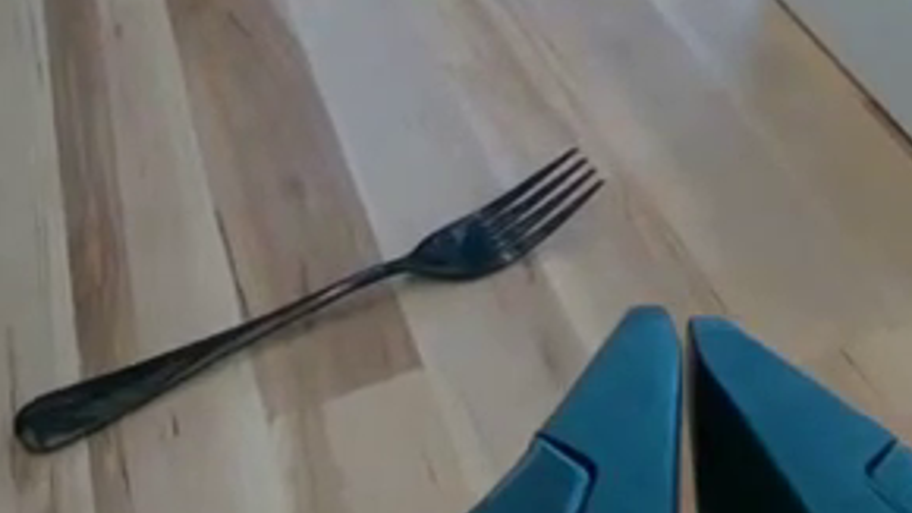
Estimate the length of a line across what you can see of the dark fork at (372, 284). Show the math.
Actual span ~ 18.0 cm
Edge pixels: (25, 446), (599, 180)
Span in the image = sqrt((599 - 25)**2 + (446 - 180)**2) = 633 px
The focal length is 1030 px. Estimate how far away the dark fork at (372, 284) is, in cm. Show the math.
Distance = focal length * actual span / span in the image = 1030 * 18.0 / 633 = 29.3 cm
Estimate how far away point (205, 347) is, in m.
0.29
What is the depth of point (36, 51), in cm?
37.6
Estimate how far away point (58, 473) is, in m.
0.26
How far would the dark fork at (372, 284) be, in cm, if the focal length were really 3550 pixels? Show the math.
Distance = focal length * actual span / span in the image = 3550 * 18.0 / 633 = 100.9 cm
